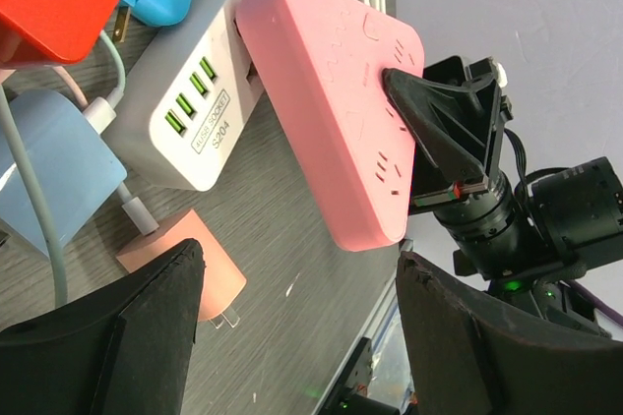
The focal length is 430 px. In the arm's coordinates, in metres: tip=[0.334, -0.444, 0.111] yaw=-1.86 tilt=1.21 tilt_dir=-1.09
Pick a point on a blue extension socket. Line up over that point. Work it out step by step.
Blue extension socket: at (79, 169)
Going straight down, the gripper lands at: (150, 233)
Error right in the image ≈ -0.034 m
Error up in the image ≈ 0.031 m
Image right, in the arm's axes = (cos(yaw), sin(yaw)) = (cos(-1.86), sin(-1.86)) = (-0.285, -0.958)
Image up, in the arm's axes = (-sin(yaw), cos(yaw)) = (0.958, -0.285)
Move = error right * image right + error up * image up = -0.034 * (-0.285, -0.958) + 0.031 * (0.958, -0.285) = (0.039, 0.024) m
Target = tip + move = (0.334, -0.444) + (0.039, 0.024) = (0.373, -0.420) m
Length of the move = sqrt(0.039^2 + 0.024^2) = 0.046 m
Lined up before the move (within 0.02 m)? 0.046 >= 0.02, so no
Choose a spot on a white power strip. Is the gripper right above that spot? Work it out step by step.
White power strip: at (195, 89)
Going straight down, the gripper lands at: (150, 233)
Error right in the image ≈ 0.017 m
Error up in the image ≈ 0.061 m
Image right, in the arm's axes = (cos(yaw), sin(yaw)) = (cos(-1.86), sin(-1.86)) = (-0.285, -0.958)
Image up, in the arm's axes = (-sin(yaw), cos(yaw)) = (0.958, -0.285)
Move = error right * image right + error up * image up = 0.017 * (-0.285, -0.958) + 0.061 * (0.958, -0.285) = (0.054, -0.034) m
Target = tip + move = (0.334, -0.444) + (0.054, -0.034) = (0.388, -0.478) m
Length of the move = sqrt(0.054^2 + (-0.034)^2) = 0.064 m
Lined up (within 0.02 m)? 0.064 >= 0.02, so no
